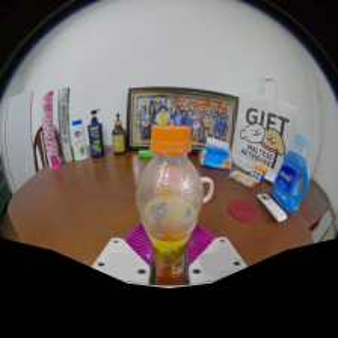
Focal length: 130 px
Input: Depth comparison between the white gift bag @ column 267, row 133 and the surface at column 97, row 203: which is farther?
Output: the white gift bag @ column 267, row 133
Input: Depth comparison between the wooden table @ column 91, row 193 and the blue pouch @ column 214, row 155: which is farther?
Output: the blue pouch
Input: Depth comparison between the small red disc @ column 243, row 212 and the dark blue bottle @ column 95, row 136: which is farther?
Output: the dark blue bottle
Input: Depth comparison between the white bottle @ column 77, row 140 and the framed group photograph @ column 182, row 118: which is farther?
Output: the framed group photograph
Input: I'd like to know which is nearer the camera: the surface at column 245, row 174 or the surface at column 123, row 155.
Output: the surface at column 245, row 174
